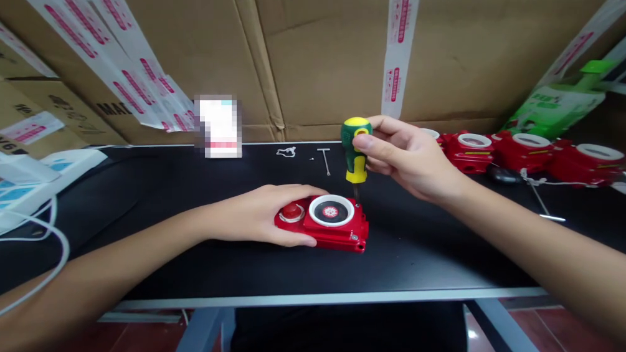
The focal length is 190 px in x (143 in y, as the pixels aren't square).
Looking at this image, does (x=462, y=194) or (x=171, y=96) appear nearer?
(x=462, y=194)

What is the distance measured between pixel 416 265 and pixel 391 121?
23.2 cm

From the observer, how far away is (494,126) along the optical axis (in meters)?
0.460

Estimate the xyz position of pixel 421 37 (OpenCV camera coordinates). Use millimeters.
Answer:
(183, -310, 295)

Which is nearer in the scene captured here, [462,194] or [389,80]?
[462,194]

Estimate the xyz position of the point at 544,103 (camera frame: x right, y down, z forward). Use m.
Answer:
(0.445, -0.183, 0.336)

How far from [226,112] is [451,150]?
1.569 ft

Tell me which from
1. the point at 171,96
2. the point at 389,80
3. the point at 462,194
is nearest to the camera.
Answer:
the point at 462,194

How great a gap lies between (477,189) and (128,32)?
56.6 centimetres

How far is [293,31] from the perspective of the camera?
29.6 cm

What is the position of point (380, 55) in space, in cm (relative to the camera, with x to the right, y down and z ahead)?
(12.0, -28.8, 32.1)

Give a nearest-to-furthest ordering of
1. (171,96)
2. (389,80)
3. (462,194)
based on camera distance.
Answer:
(462,194)
(389,80)
(171,96)

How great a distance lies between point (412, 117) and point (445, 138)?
0.313 ft

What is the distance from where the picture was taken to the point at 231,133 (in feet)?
1.413

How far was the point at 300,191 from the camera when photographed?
247 millimetres

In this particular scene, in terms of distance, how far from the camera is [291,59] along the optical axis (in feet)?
1.100

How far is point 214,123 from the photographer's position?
0.426 m

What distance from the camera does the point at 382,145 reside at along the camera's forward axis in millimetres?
160

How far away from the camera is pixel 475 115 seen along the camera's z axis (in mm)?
427

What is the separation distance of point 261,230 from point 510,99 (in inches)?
24.24

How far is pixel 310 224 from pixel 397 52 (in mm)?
405

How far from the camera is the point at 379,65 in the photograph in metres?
0.337
